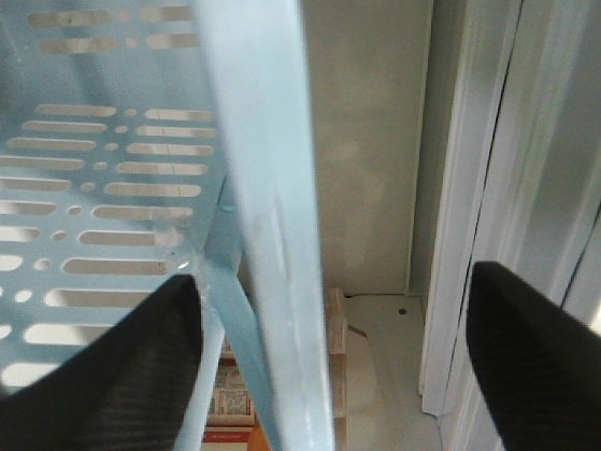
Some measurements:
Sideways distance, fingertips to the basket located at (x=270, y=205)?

Left by 10 millimetres.

